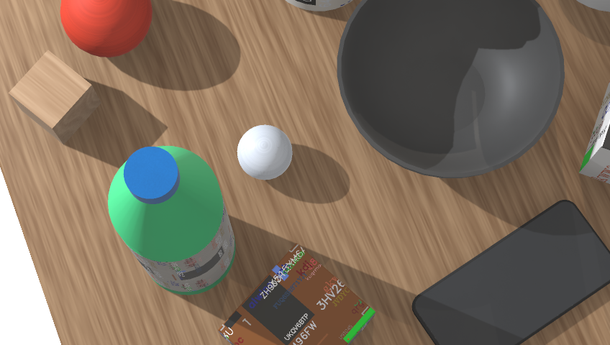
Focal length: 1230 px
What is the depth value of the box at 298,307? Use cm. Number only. 85.3
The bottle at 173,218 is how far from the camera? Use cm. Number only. 71.2
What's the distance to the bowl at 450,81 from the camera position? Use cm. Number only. 91.9
